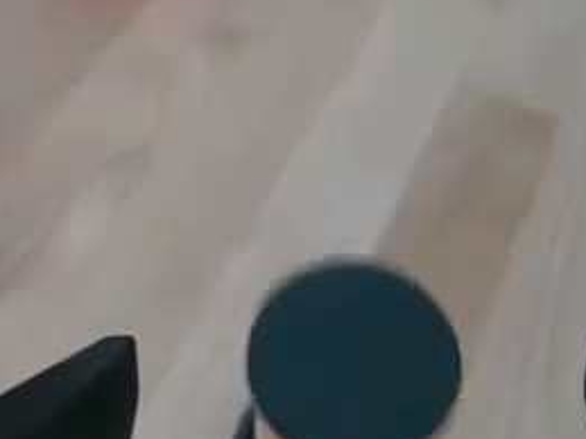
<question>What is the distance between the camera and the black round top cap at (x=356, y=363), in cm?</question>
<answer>15</answer>
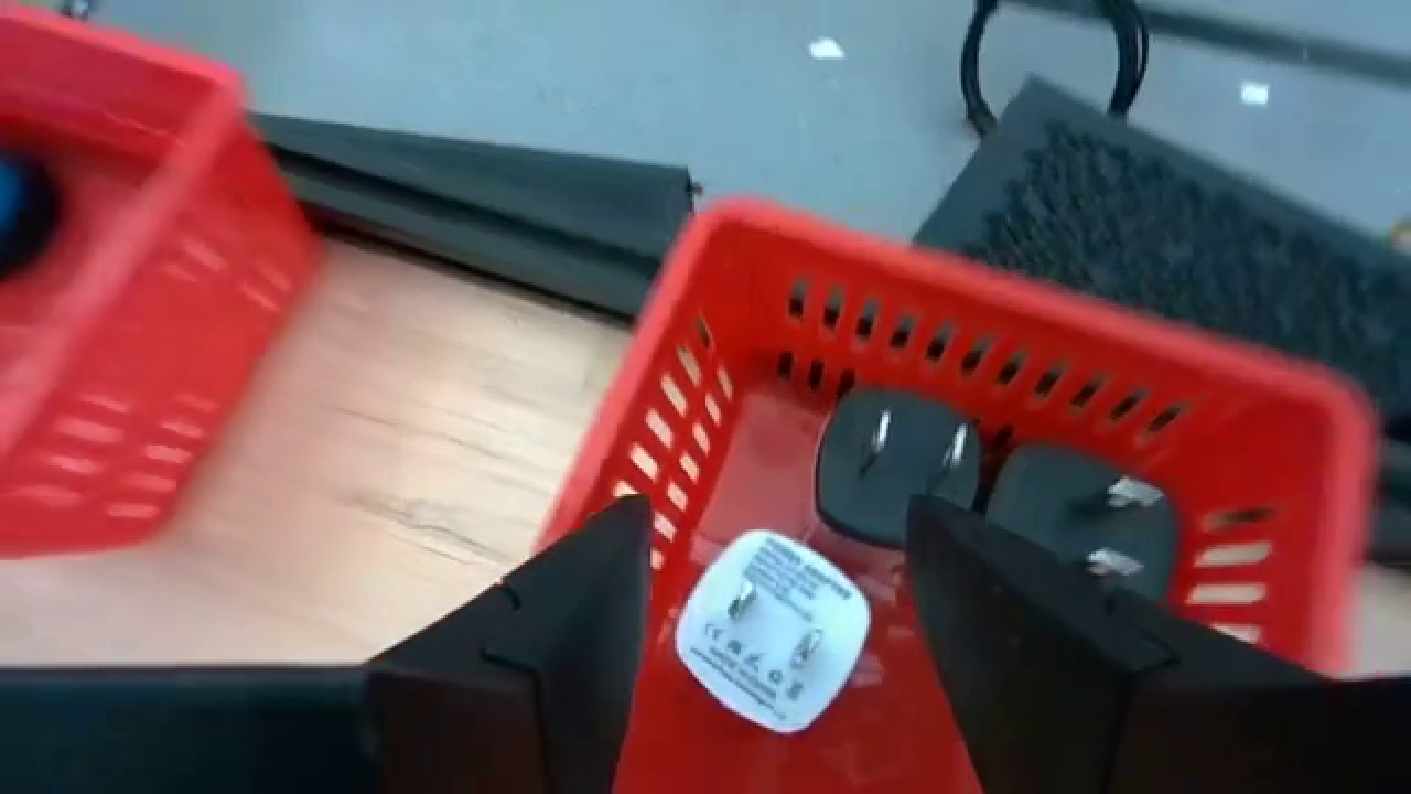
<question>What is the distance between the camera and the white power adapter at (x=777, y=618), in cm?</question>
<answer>12</answer>
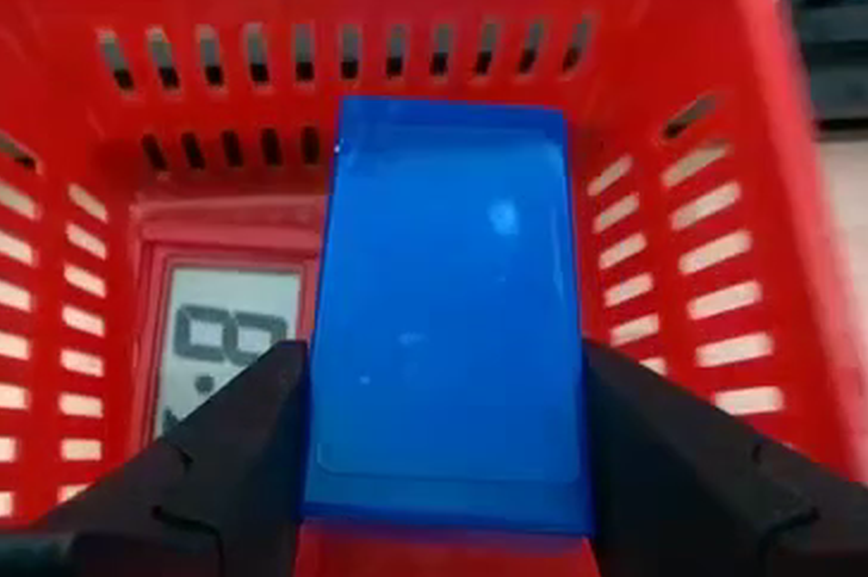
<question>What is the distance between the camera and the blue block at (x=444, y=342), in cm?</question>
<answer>10</answer>
